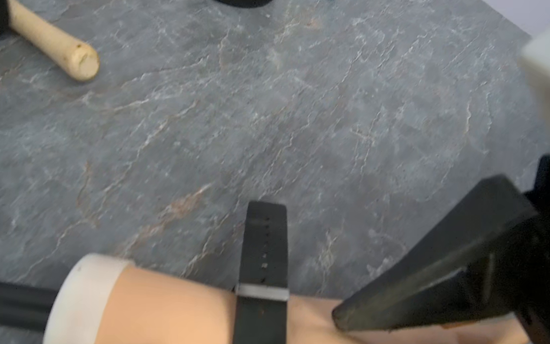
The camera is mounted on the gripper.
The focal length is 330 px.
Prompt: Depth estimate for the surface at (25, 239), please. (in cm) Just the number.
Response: 16.5

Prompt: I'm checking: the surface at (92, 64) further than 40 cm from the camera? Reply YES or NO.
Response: NO

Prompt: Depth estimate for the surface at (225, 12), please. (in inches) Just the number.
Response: 12.9

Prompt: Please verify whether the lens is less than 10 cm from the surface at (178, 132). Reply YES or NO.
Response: NO

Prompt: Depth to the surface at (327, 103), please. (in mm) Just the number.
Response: 291

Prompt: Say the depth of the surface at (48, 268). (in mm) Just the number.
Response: 160

